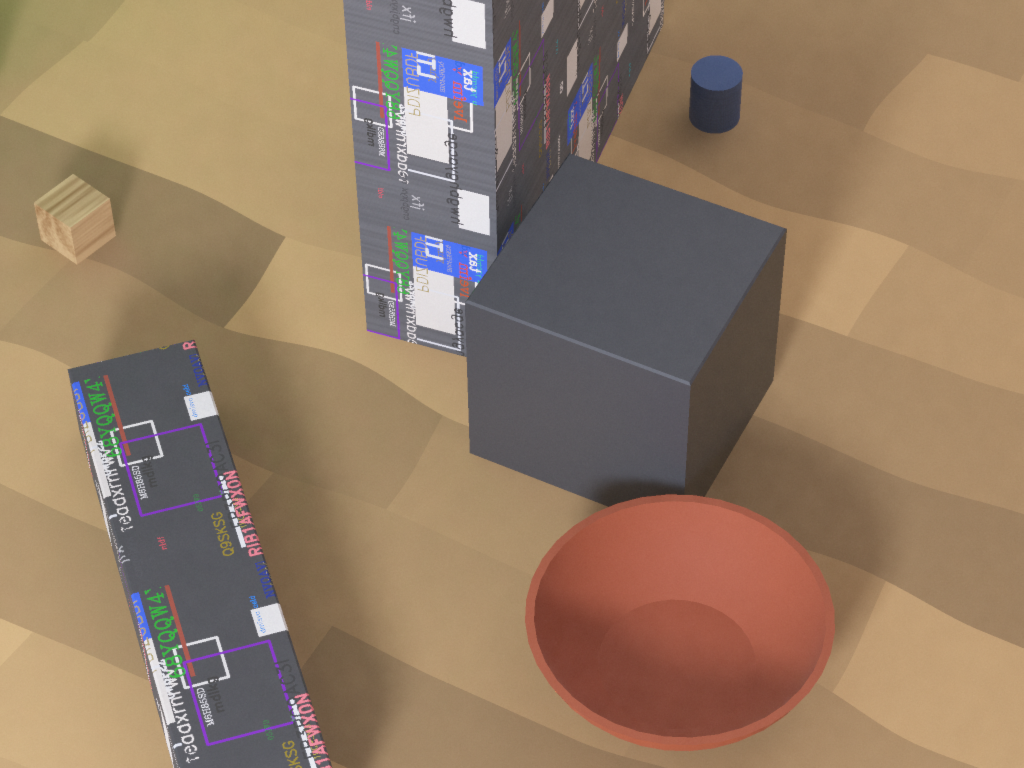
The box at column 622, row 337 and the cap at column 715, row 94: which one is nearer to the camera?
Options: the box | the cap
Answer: the box
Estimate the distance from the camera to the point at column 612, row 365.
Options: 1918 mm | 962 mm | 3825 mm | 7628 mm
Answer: 962 mm
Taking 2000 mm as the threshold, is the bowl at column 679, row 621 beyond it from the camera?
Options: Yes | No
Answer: No
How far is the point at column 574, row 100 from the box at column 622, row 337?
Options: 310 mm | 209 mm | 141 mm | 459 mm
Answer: 141 mm
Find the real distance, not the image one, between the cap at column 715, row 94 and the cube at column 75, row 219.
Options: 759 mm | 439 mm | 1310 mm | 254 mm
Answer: 254 mm
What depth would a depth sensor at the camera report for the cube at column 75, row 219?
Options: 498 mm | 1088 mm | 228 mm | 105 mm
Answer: 1088 mm
